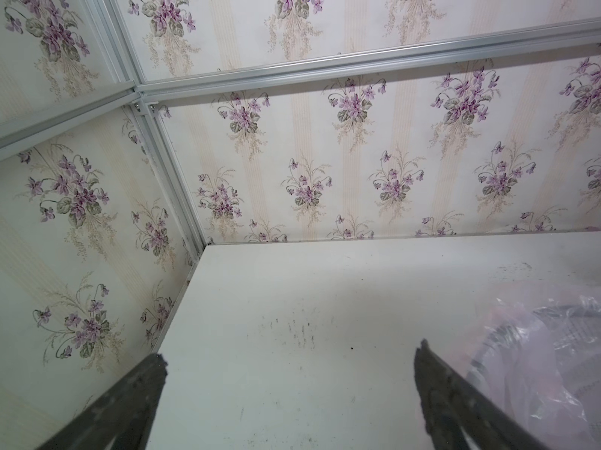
The scene depth at point (204,178) is 601 mm.
In camera coordinates, point (234,212) has a depth of 652 mm.
Point (577,92) is at a depth of 498 mm.
